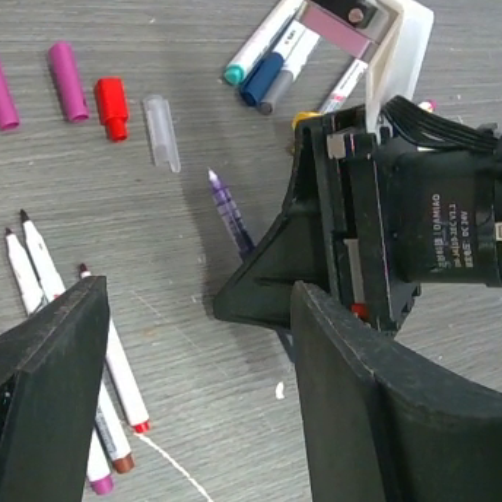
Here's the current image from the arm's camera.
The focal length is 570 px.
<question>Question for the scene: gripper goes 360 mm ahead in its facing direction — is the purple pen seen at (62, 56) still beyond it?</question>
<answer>No</answer>
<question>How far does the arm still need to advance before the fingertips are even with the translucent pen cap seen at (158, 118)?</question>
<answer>169 mm</answer>
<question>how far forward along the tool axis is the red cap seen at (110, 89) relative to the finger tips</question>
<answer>171 mm</answer>
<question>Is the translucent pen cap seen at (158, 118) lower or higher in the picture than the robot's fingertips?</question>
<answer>Higher</answer>
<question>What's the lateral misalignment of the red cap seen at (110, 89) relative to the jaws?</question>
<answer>50 mm left</answer>
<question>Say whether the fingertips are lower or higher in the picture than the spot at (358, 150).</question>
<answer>Lower</answer>
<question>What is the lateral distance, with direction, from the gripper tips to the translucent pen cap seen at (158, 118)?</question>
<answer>25 mm left</answer>
